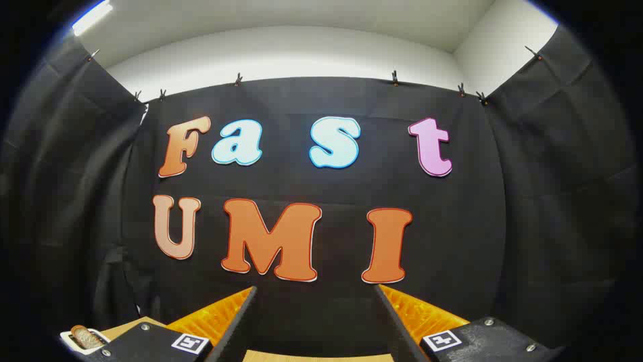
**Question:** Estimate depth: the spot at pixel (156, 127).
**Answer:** ~102.9 cm

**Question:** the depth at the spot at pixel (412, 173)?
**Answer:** ~81.3 cm

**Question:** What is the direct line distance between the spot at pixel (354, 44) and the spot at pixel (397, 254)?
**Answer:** ~191.4 cm

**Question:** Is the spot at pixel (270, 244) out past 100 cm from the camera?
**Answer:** no

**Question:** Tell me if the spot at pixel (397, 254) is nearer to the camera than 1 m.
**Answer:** yes

